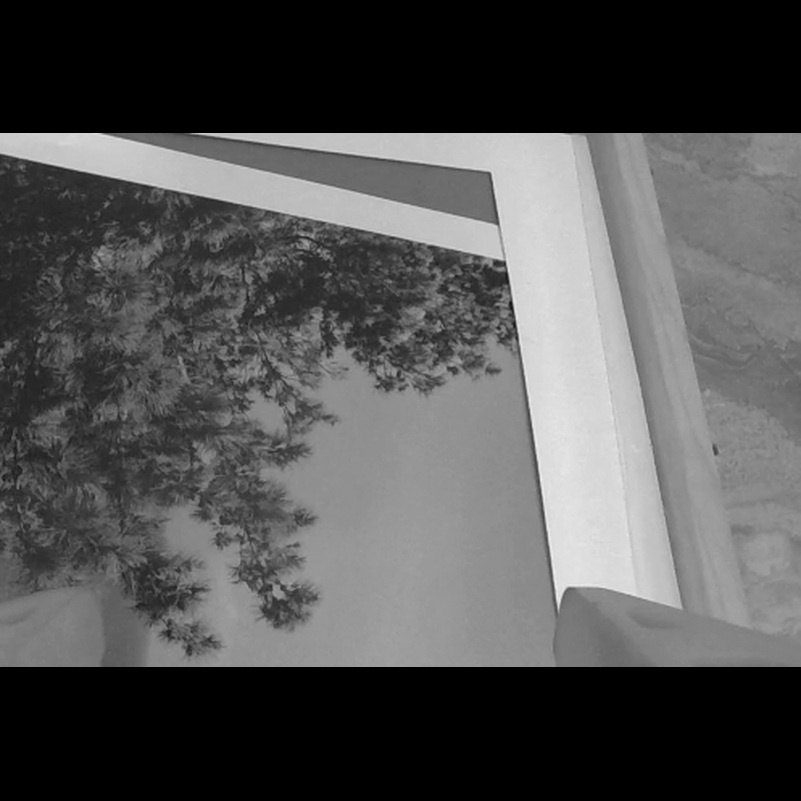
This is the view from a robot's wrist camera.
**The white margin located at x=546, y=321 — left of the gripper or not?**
No

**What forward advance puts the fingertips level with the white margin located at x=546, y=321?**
About 16.3 cm along the axis.

